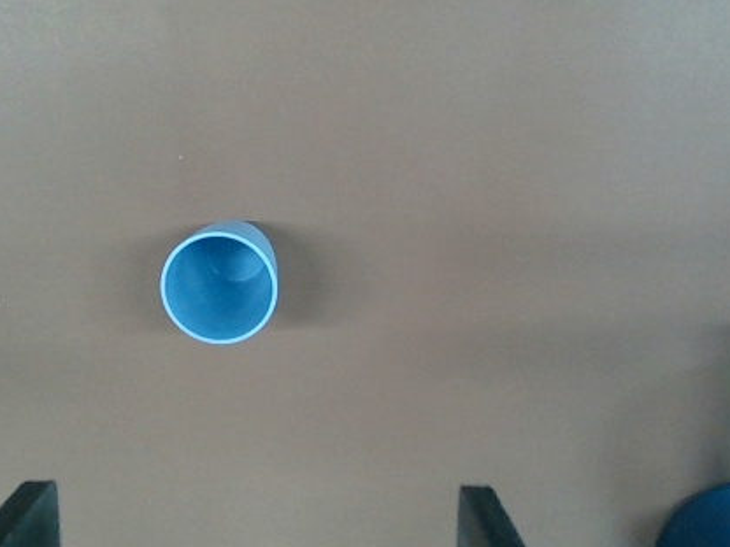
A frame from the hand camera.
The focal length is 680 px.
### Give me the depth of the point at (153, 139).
roughly 521 millimetres

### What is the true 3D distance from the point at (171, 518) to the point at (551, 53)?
roughly 511 millimetres

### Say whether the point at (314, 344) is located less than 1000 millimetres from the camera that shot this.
yes

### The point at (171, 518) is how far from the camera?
roughly 609 millimetres

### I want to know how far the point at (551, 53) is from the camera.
roughly 523 millimetres

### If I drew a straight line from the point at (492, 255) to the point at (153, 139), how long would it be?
roughly 287 millimetres

